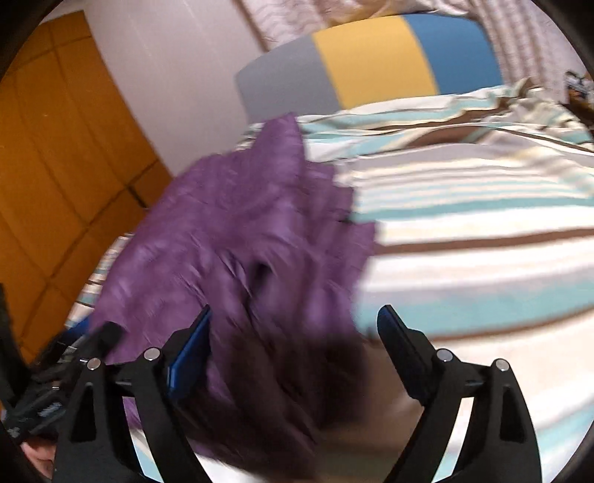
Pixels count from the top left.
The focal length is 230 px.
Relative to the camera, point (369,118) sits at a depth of 64.0 centimetres.
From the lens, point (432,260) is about 16.3 centimetres away.
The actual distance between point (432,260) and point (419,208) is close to 6.9 centimetres.
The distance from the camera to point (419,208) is 20.8 centimetres.
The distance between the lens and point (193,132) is 120.8 centimetres.
